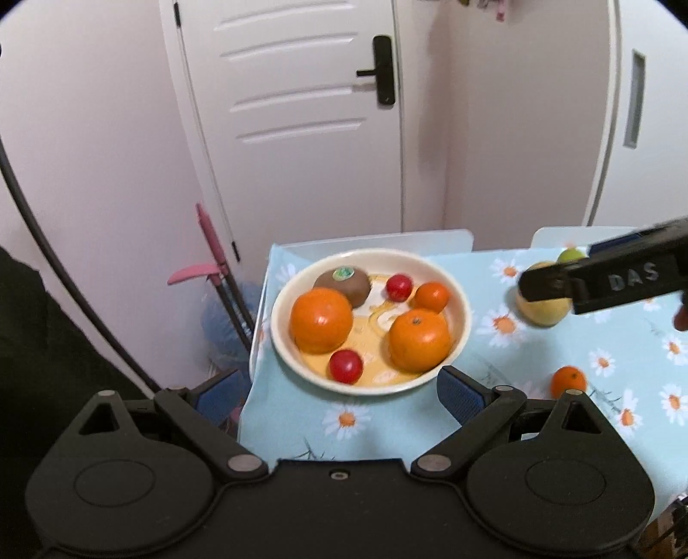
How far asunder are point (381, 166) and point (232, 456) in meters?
1.263

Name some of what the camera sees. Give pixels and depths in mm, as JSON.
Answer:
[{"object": "small orange", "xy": [568, 382], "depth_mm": 230}, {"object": "kiwi", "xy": [344, 285], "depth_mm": 337}, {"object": "cream plate", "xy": [369, 254], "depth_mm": 387}]

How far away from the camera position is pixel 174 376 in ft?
2.875

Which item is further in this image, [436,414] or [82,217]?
[82,217]

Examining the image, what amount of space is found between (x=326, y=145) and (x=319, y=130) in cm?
6.7

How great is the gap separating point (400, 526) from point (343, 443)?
22.0cm

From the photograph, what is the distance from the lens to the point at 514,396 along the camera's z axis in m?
0.088

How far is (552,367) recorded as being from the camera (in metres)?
0.273

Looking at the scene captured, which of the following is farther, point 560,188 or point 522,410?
point 560,188

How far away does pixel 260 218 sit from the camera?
131.2 centimetres

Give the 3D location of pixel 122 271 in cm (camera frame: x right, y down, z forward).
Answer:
(-55.1, -6.7, 67.6)

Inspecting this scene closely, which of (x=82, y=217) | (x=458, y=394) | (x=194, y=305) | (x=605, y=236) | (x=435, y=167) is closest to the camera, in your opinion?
(x=458, y=394)

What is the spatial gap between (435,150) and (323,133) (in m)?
0.447

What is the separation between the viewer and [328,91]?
38.43 inches

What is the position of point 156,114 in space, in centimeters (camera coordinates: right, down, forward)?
(-60.2, -60.0, 79.6)

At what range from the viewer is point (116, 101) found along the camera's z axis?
0.579 m

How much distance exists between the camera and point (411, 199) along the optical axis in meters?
1.287

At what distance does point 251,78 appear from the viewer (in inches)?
36.18
